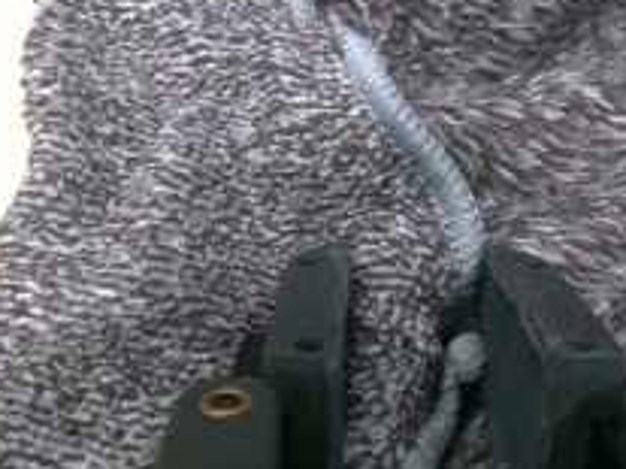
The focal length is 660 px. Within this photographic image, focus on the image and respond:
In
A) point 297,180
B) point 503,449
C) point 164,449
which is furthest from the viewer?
point 297,180

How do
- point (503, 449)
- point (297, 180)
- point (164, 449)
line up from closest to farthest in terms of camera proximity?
1. point (164, 449)
2. point (503, 449)
3. point (297, 180)

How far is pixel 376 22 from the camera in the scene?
127mm

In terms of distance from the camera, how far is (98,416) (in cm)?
9.6

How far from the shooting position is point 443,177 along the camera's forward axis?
4.27 inches

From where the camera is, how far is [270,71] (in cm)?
11.8

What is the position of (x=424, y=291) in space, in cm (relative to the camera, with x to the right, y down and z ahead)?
(1.7, 0.9, 10.0)

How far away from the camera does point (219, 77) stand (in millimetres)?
120

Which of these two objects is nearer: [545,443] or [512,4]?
[545,443]

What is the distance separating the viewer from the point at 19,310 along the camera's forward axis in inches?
3.95

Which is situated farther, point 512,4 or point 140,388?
point 512,4

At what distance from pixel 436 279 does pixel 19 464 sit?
66mm

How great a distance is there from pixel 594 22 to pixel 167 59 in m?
0.086

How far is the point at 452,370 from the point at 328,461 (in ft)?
0.107

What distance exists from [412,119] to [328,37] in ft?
0.082

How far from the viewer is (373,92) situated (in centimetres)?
11.3

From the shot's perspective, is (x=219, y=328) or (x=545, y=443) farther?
(x=219, y=328)

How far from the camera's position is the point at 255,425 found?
6.6 cm

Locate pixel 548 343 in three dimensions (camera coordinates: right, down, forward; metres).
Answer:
(0.028, 0.013, 0.075)

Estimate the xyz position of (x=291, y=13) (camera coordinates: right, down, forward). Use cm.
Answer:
(-0.4, -4.1, 12.5)

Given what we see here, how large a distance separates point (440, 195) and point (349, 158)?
16 mm

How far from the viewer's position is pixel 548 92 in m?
0.124
